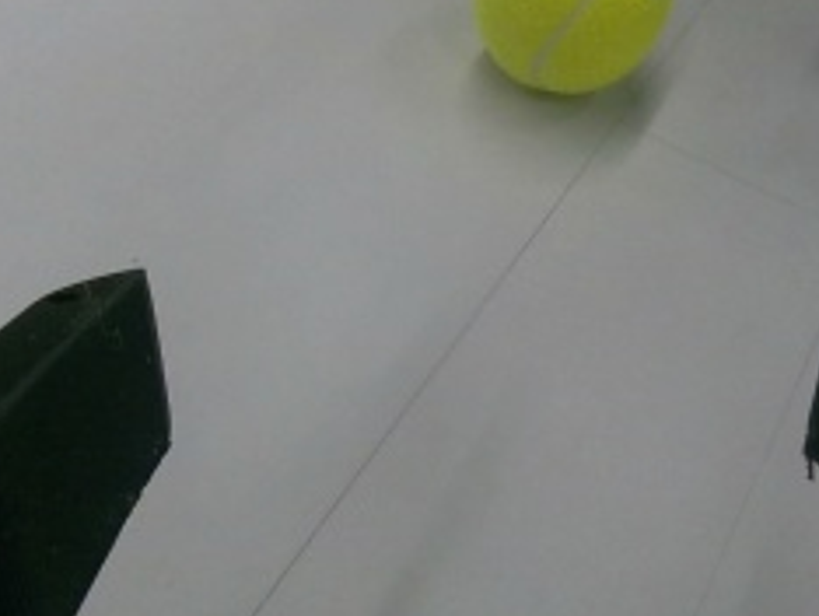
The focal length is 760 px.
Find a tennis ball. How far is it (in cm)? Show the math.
Location: (572, 8)
Edge pixels: (481, 24), (659, 24)
Size in the image = 659 - 481 = 178 px
True size ≈ 5.8 cm
Depth = focal length · true size / size in the image = 760 · 5.8 / 178 = 24.8 cm
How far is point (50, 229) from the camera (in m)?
0.233
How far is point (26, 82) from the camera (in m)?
0.264
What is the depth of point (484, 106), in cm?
27.4
